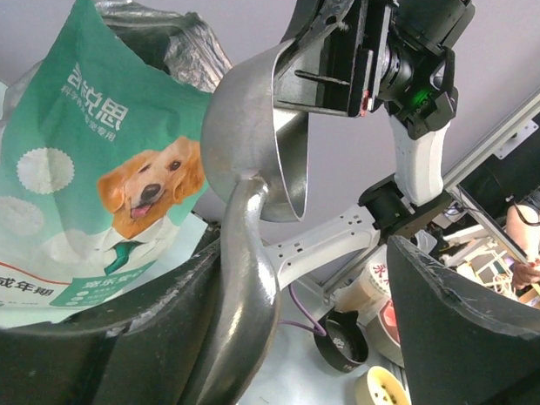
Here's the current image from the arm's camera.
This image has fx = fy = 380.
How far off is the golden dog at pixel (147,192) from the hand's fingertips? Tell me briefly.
26.7 cm in a straight line.
